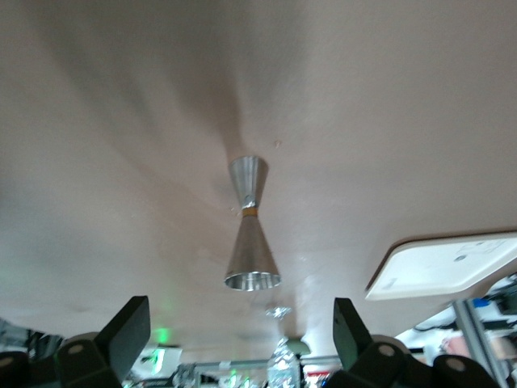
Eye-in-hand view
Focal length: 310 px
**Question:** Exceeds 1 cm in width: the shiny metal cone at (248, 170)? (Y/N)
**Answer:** Y.

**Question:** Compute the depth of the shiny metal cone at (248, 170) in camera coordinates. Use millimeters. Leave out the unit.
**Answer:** 304

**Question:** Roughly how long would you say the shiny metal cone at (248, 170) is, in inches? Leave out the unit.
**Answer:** 2

